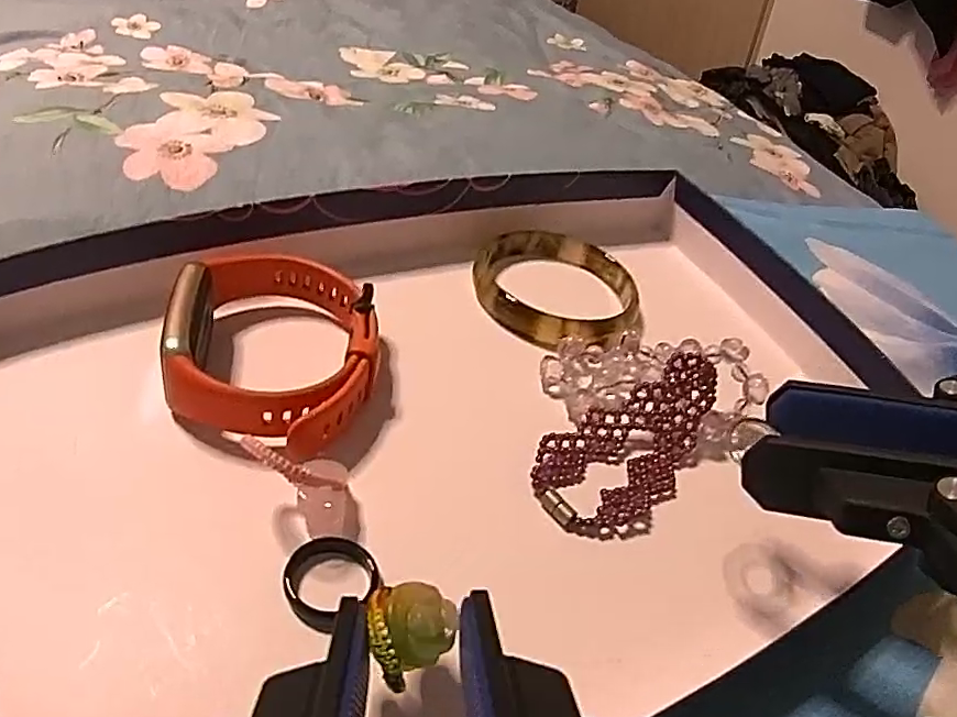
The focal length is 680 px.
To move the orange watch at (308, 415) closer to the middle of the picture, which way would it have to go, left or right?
Right
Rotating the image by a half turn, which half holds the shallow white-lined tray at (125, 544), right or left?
Right
